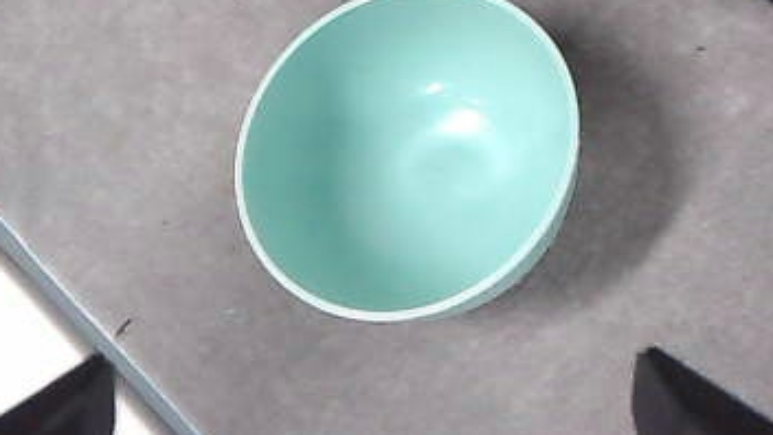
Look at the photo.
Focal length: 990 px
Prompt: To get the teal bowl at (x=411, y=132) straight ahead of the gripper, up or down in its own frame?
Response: Down.

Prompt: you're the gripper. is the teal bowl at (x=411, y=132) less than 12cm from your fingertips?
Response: Nope.

